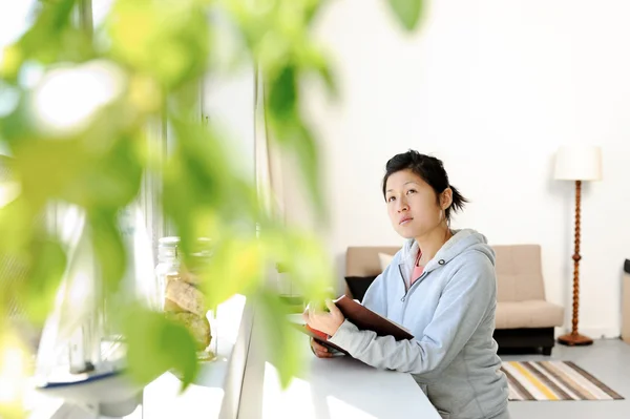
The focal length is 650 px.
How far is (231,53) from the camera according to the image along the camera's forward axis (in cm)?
24

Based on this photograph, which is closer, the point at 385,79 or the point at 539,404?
the point at 539,404

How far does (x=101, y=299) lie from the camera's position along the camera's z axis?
0.24 m

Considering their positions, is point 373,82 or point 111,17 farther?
point 373,82

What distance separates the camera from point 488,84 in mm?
5695

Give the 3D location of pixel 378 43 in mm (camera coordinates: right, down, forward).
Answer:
(545, -1423, 5617)

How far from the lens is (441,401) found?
6.48 ft

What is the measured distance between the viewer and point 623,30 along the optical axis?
5.71 meters

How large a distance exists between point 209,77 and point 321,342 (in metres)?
1.92

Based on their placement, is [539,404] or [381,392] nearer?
[381,392]

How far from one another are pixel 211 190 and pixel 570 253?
19.6 feet

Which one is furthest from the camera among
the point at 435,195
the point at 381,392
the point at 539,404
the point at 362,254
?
the point at 362,254

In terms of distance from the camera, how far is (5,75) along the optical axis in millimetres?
243

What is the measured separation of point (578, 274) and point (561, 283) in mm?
309

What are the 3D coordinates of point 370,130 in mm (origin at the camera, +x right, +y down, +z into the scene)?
(475, -678, 5637)

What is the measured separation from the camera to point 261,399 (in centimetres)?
178

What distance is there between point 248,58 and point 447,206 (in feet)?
6.97

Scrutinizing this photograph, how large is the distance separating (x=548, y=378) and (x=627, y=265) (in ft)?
5.76

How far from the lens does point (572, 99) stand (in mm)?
5723

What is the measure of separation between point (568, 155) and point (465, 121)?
0.90 meters

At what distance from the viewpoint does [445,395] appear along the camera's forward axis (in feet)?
6.48

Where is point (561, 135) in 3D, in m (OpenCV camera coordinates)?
(2.15, -0.64, 5.72)

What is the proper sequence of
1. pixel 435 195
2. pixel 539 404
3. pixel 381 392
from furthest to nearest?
pixel 539 404, pixel 435 195, pixel 381 392
